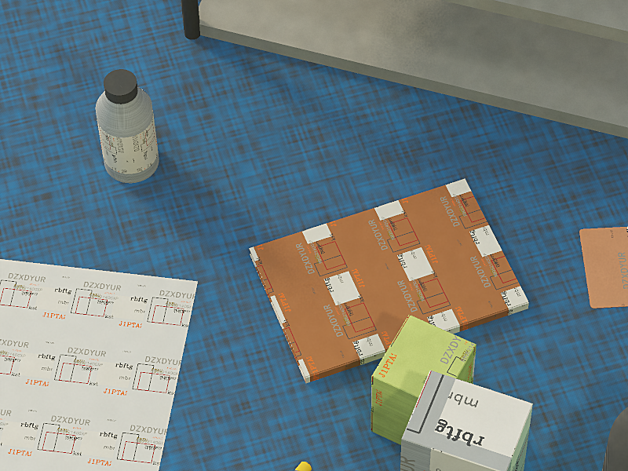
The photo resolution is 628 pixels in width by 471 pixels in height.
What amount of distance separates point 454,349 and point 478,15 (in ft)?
1.44

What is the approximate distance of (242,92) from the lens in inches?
81.57

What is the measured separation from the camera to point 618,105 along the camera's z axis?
2.03 m

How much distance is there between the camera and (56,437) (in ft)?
6.11

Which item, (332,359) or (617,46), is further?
(617,46)

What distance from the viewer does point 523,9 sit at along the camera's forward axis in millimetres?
1930

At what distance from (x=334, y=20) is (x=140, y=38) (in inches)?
7.56

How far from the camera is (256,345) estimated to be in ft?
6.27

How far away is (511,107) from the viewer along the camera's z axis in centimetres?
205.0

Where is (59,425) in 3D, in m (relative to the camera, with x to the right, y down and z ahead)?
(-0.222, 0.166, 1.869)

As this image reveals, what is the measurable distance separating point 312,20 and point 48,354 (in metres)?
0.44

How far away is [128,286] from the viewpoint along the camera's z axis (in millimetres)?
1949

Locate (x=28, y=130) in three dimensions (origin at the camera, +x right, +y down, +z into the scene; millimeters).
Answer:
(-273, -100, 2050)

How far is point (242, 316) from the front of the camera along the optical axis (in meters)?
1.93

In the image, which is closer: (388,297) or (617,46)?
(388,297)

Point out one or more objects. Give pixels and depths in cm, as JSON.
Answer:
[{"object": "bottle", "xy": [126, 129], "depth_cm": 194.4}]

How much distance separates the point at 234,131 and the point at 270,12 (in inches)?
5.45
